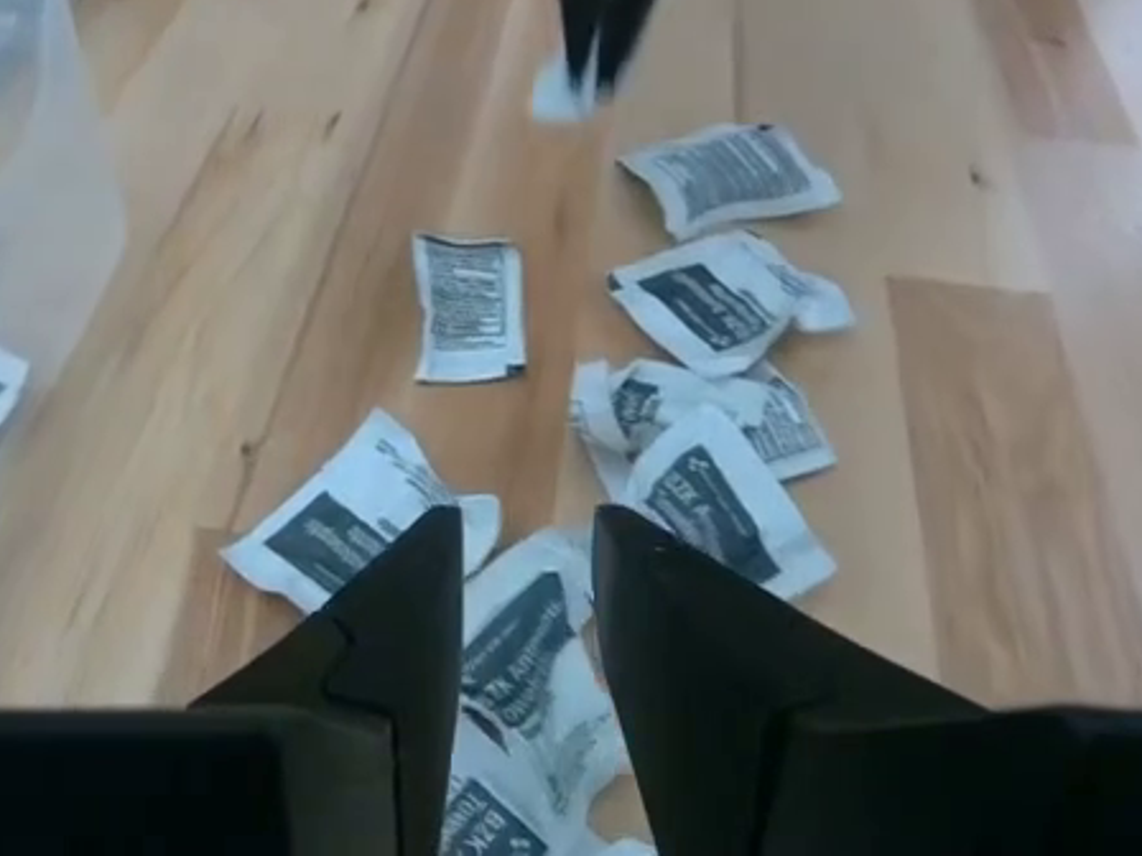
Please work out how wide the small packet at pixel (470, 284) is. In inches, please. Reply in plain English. 1.1 inches, roughly.
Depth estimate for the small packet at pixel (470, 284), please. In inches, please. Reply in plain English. About 9.2 inches from the camera.
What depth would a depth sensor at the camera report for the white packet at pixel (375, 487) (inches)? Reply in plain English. Its depth is about 7.7 inches.
